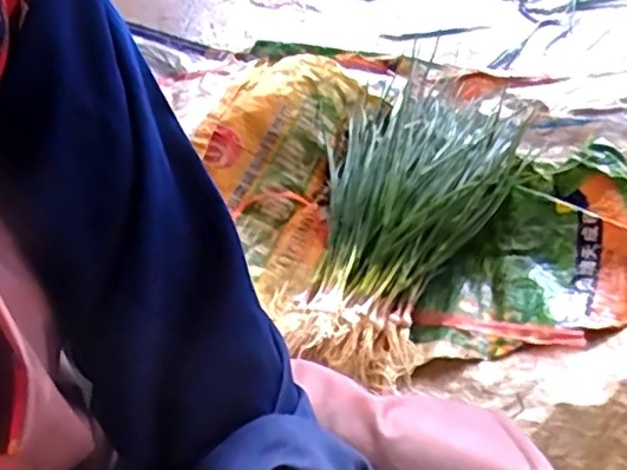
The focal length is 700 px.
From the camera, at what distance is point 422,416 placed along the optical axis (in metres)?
0.378

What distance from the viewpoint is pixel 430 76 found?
1.183 metres

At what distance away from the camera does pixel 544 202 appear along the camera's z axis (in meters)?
0.952

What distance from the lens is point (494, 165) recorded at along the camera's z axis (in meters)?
0.984

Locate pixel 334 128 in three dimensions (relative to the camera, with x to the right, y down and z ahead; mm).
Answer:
(33, -164, 1068)

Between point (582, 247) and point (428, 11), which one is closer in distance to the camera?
point (582, 247)

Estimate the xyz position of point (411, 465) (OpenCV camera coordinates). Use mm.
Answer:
(49, 115, 346)

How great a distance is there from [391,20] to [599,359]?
88.1cm

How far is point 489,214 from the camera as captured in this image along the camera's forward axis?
979 millimetres

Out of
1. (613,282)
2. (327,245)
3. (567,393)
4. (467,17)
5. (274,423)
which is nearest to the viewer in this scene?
(274,423)

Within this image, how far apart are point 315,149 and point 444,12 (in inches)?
23.13

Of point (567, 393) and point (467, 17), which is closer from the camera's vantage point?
point (567, 393)

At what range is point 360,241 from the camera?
95.8 centimetres

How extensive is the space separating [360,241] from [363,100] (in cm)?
25.6

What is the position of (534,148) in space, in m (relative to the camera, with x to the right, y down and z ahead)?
(0.336, -0.132, 1.064)

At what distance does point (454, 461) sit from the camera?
13.51 inches

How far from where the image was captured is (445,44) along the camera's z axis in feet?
4.229

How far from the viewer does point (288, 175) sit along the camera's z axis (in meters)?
1.043

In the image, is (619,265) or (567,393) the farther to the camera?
(619,265)

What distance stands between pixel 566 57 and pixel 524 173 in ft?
1.180

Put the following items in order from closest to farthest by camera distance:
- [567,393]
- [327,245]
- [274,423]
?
[274,423]
[567,393]
[327,245]

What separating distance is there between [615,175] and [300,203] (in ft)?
1.441

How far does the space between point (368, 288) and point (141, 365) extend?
607 mm
